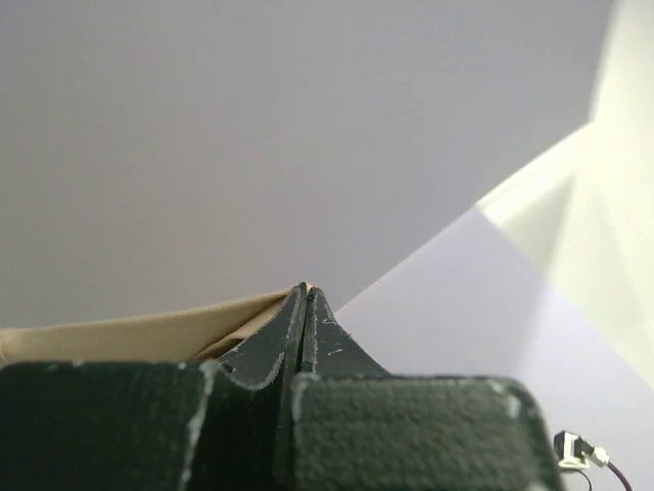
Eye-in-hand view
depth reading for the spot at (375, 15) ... 50.4 centimeters
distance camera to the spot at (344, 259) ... 89.6 centimeters
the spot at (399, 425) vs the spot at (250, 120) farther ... the spot at (250, 120)
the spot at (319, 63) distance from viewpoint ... 52.0 centimeters
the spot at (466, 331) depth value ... 90.6 centimeters
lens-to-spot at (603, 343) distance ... 79.0 centimeters
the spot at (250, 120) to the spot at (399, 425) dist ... 54.7 centimeters
